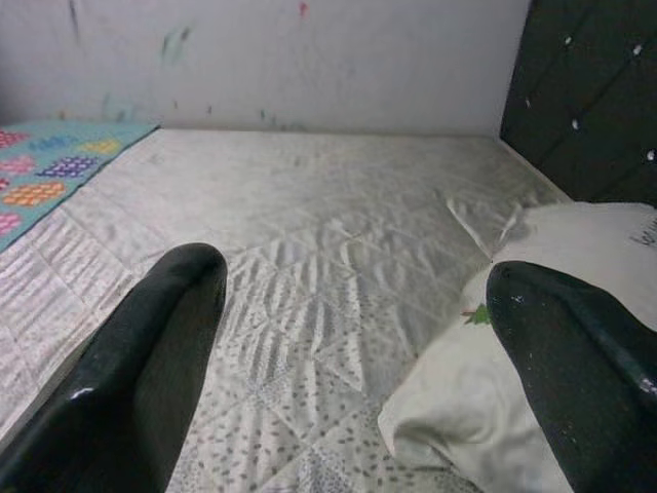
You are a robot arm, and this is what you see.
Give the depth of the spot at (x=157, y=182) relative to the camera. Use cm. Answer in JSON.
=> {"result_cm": 103.9}
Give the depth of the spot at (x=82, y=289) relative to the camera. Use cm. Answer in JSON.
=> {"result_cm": 67.3}
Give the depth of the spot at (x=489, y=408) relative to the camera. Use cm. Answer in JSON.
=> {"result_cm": 38.6}
